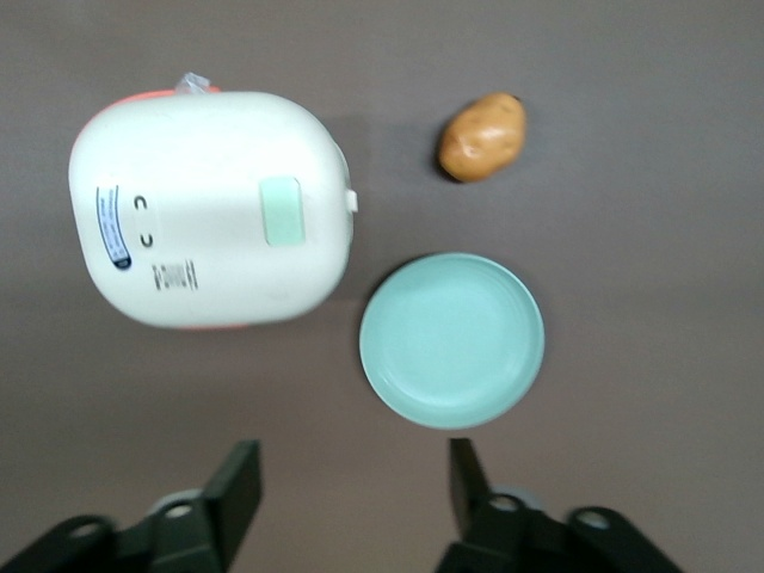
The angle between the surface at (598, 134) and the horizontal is 0 degrees.
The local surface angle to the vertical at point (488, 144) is 82 degrees.
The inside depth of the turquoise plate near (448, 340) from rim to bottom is 0.6 inches.
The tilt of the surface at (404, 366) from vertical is 86 degrees.
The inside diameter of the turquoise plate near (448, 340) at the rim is 7.4 inches.
